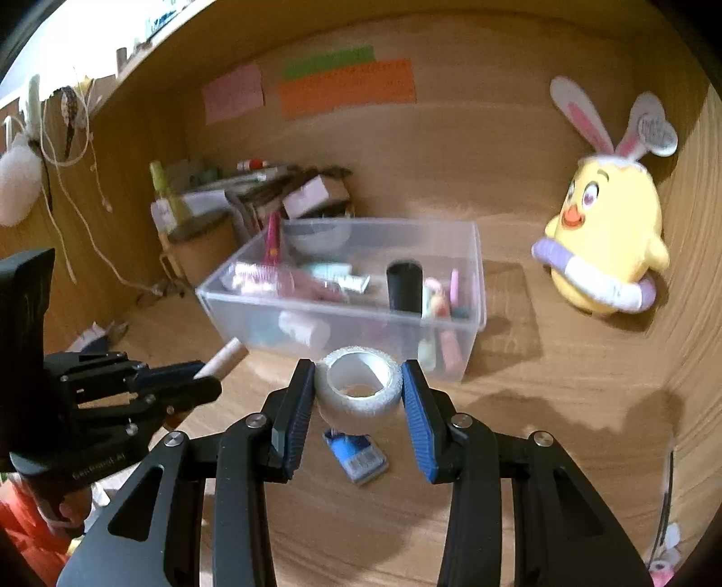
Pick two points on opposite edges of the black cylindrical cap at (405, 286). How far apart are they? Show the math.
True span ≈ 2.5 cm
Edge pixels: (387, 286), (422, 286)
Span in pixels = 422 − 387 = 35 px
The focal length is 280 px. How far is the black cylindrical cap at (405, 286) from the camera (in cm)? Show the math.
Distance = focal length × true span ÷ span in pixels = 280 × 2.5 ÷ 35 = 20.0 cm
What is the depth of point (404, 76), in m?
0.27
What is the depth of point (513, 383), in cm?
20.4
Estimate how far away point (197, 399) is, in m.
0.14
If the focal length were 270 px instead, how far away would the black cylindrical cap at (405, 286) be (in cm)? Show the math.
Distance = focal length × true span ÷ span in pixels = 270 × 2.5 ÷ 35 = 19.3 cm
